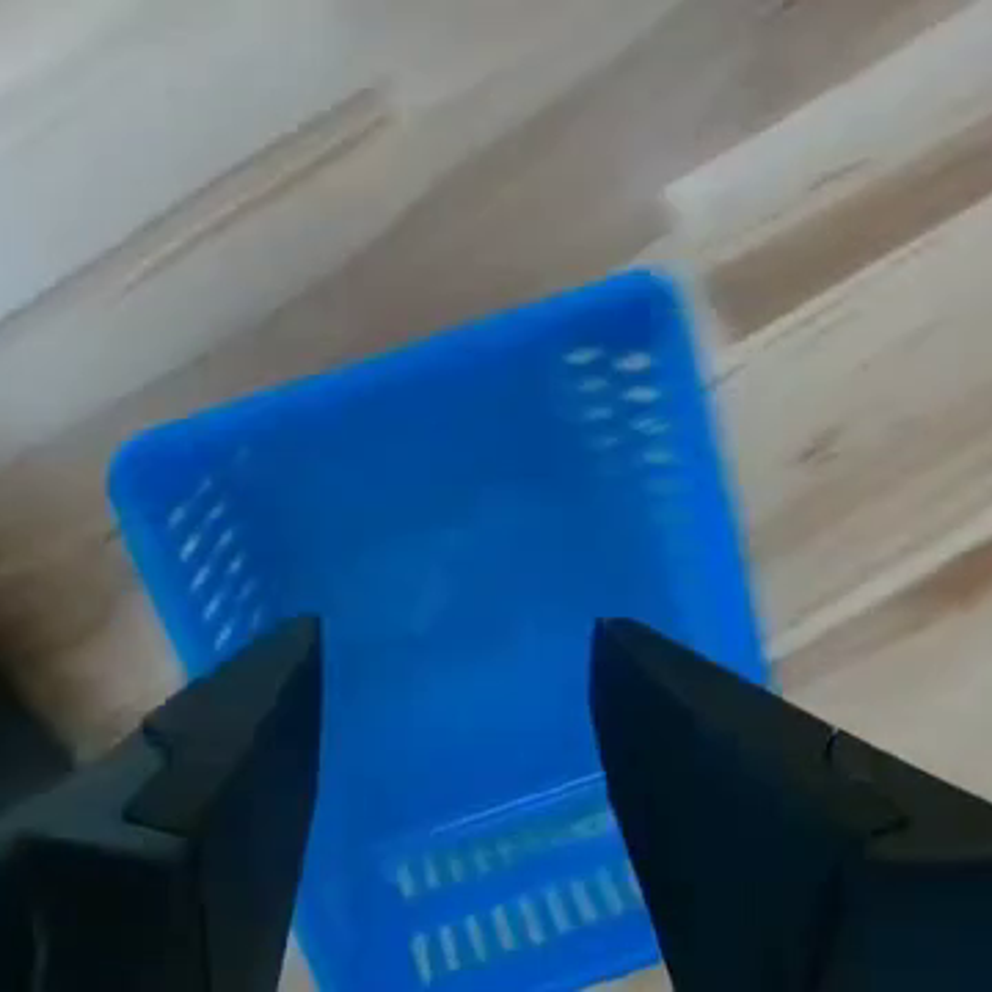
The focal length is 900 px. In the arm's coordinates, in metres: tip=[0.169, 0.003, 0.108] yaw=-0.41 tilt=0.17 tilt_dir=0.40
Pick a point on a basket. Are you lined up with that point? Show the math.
Basket: pixel (456, 497)
Where the gripper would land: (379, 473)
Error right in the picture ≈ 0.019 m
Error up in the picture ≈ -0.007 m
Picture right, in the arm's axes = (cos(yaw), sin(yaw)) = (cos(-0.41), sin(-0.41)) = (0.917, -0.399)
Picture up, in the arm's axes = (-sin(yaw), cos(yaw)) = (0.399, 0.917)
Move = error right · picture right + error up · picture up = 0.019 · (0.917, -0.399) + (-0.007) · (0.399, 0.917) = (0.015, -0.014) m
Target = tip + move = (0.169, 0.003) + (0.015, -0.014) = (0.184, -0.011) m
Distance to move = √(0.015² + (-0.014)²) = 0.021 m
Lined up (within 0.02 m)? 0.021 ≥ 0.02, so no
